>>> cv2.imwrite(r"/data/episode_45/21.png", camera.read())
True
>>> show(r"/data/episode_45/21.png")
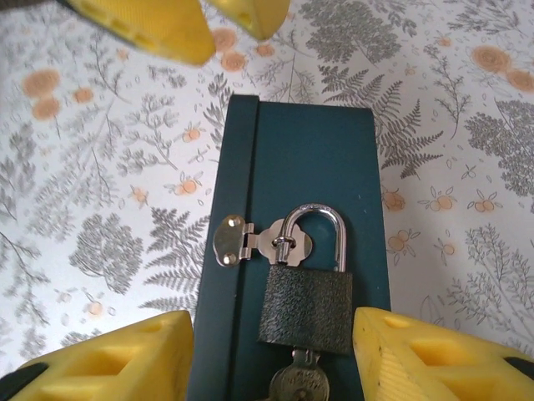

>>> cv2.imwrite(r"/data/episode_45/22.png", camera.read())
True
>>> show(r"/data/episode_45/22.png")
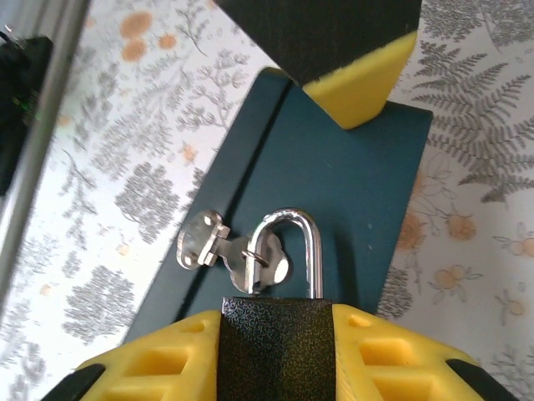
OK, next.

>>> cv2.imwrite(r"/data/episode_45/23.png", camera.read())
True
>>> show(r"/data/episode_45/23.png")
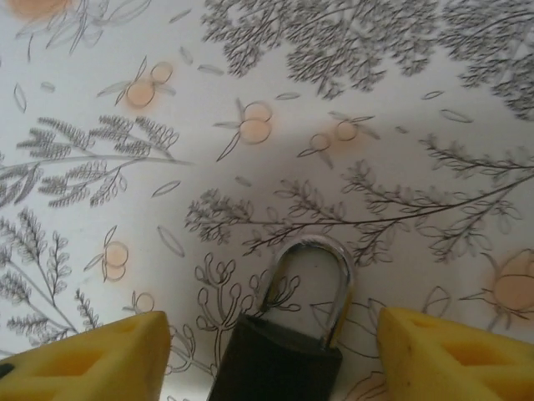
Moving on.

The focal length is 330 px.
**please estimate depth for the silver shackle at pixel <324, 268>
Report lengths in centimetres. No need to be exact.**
~10 cm.

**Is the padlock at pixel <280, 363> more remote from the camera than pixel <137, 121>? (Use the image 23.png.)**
No.

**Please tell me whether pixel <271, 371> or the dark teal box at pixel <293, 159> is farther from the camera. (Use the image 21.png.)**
The dark teal box at pixel <293, 159>.

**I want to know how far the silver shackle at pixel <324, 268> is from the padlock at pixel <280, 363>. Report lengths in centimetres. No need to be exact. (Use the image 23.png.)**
~3 cm.

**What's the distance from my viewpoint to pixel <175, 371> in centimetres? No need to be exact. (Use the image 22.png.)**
~7 cm.

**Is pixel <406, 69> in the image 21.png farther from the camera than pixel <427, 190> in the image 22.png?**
Yes.

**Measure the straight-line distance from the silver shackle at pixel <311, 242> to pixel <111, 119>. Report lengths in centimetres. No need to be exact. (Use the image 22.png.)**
~29 cm.

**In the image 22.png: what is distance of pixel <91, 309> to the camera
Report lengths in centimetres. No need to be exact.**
~25 cm.

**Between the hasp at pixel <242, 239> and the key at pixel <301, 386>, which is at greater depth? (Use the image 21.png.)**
The hasp.

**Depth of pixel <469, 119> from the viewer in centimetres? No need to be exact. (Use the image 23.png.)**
~10 cm.

